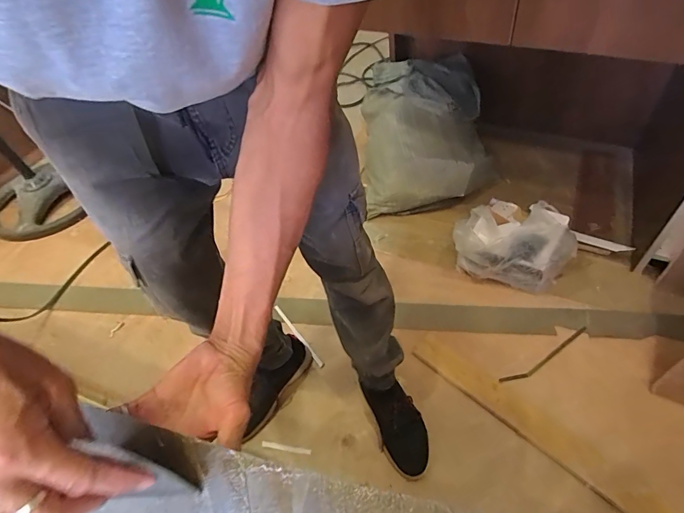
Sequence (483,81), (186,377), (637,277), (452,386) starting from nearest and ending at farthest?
(186,377) → (452,386) → (637,277) → (483,81)

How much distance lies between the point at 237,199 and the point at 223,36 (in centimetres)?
15.3

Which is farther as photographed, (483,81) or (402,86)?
(483,81)

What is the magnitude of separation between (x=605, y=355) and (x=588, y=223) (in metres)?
0.62

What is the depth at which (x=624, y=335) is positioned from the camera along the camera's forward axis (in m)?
1.02

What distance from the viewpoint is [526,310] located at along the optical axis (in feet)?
3.65

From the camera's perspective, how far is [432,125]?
1.33 m

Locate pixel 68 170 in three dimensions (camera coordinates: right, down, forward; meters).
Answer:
(-0.313, -0.100, 0.494)

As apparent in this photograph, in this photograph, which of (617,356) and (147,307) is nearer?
(617,356)

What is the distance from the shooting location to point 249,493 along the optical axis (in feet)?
1.01

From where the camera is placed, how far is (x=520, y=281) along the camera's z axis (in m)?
1.11

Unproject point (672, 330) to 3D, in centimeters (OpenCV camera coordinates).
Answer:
(96.3, 21.6, 103.6)

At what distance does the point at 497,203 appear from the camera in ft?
3.98

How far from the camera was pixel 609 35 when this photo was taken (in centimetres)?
64.8

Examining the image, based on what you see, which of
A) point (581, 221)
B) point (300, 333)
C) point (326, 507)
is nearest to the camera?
point (326, 507)

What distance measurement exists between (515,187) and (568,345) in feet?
2.97

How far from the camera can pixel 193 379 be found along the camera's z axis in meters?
0.38

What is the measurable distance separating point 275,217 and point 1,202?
1727 millimetres

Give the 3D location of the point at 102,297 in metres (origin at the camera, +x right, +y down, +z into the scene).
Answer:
(-0.754, 0.131, 1.344)

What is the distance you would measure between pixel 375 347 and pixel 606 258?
0.94m

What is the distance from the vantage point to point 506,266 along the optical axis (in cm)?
108.1

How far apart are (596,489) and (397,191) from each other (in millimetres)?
966
